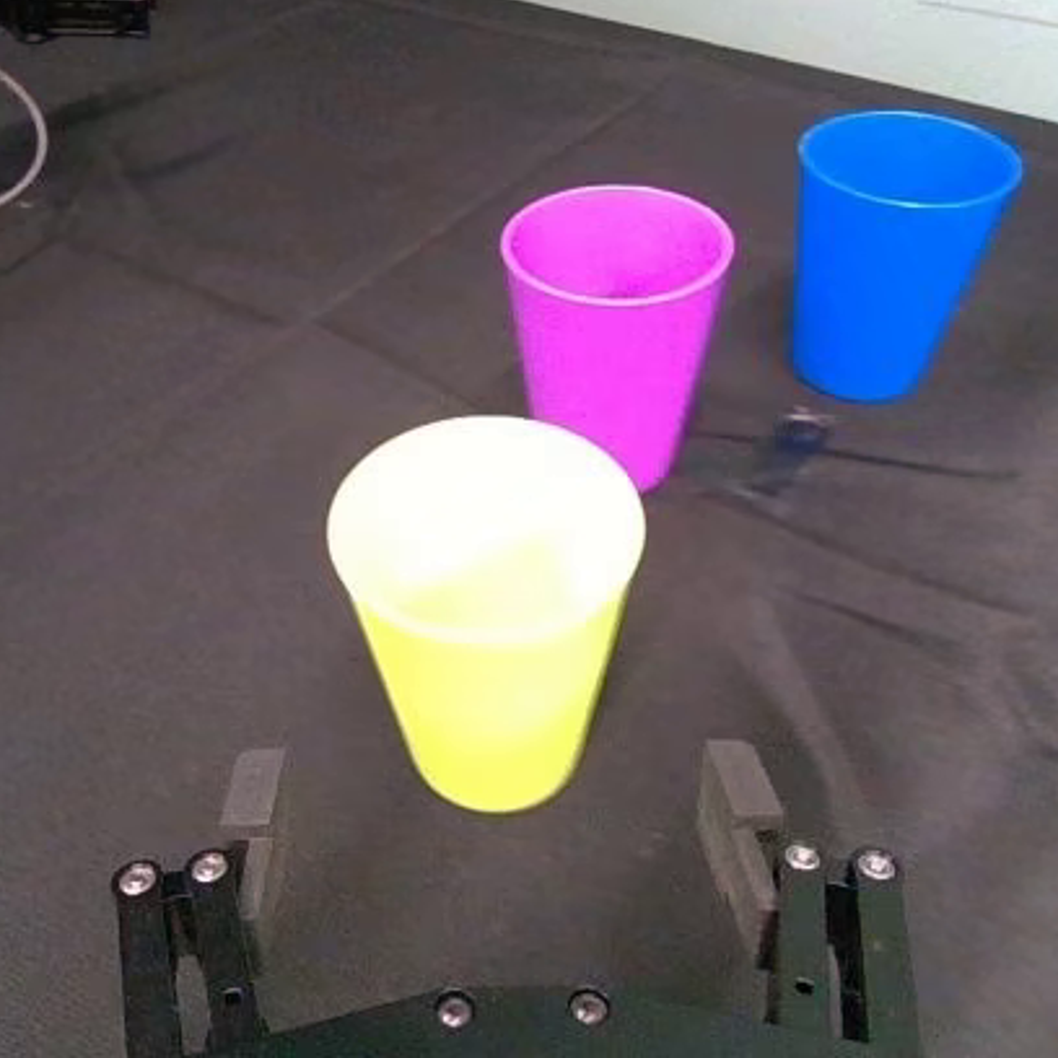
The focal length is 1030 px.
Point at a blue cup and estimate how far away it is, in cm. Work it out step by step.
Location: (895, 281)
Edge pixels: (902, 394), (911, 111)
Apparent size = √((911 − 902)² + (394 − 111)²) = 283 px
Physical size ≈ 9.4 cm
Depth = focal length × physical size / apparent size = 1030 × 9.4 / 283 = 34.2 cm
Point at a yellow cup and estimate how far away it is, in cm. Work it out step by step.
Location: (486, 538)
Edge pixels: (374, 657), (640, 548)
Apparent size = √((640 − 374)² + (657 − 548)²) = 287 px
Physical size ≈ 6.0 cm
Depth = focal length × physical size / apparent size = 1030 × 6.0 / 287 = 21.5 cm
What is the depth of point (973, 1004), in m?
0.212
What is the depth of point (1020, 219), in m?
0.433
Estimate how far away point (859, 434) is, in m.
0.341
